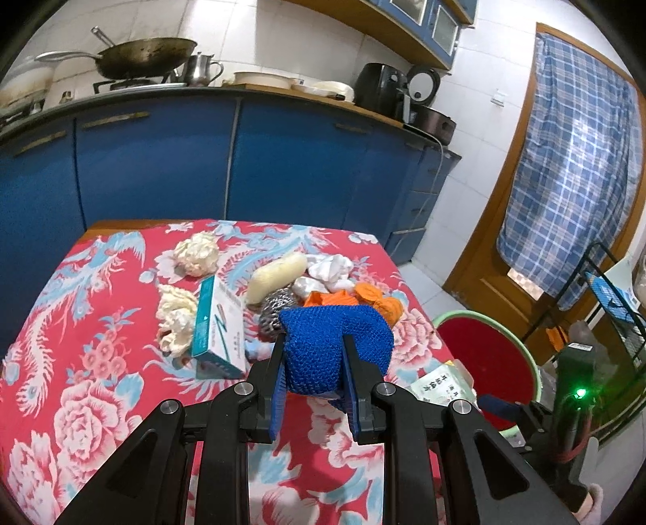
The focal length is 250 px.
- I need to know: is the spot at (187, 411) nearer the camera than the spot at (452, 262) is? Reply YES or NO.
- YES.
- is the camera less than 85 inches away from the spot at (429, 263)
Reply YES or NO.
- YES.
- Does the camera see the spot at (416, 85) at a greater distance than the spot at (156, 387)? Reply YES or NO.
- YES.
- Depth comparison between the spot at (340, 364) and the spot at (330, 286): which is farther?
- The spot at (330, 286).
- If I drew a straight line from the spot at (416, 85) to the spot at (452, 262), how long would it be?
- 42.7 inches.
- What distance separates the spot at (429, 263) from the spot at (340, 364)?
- 62.0 inches.
